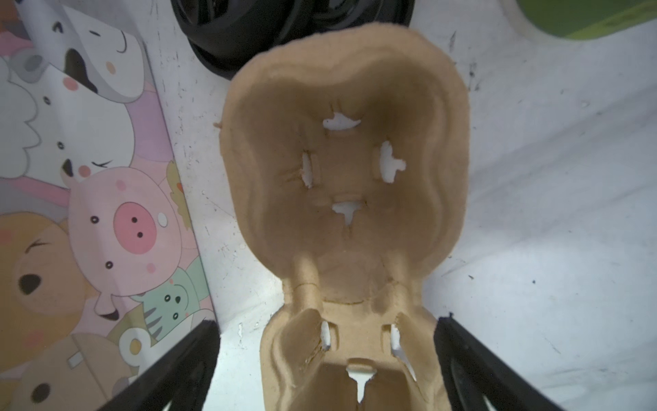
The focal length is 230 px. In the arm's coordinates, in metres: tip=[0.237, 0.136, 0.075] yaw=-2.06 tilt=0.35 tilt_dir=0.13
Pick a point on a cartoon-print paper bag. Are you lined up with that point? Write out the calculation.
Cartoon-print paper bag: at (106, 294)
Going straight down, the gripper lands at: (345, 262)
Gap right in the picture ≈ -0.114 m
Gap up in the picture ≈ 0.002 m
Picture right, in the arm's axes = (cos(yaw), sin(yaw)) = (cos(-2.06), sin(-2.06)) = (-0.470, -0.883)
Picture up, in the arm's axes = (-sin(yaw), cos(yaw)) = (0.883, -0.470)
Move = gap right * picture right + gap up * picture up = -0.114 * (-0.470, -0.883) + 0.002 * (0.883, -0.470) = (0.055, 0.100) m
Target = tip + move = (0.237, 0.136) + (0.055, 0.100) = (0.292, 0.236) m
Length of the move = sqrt(0.055^2 + 0.100^2) = 0.114 m
Lined up (within 0.02 m)? 0.114 >= 0.02, so no
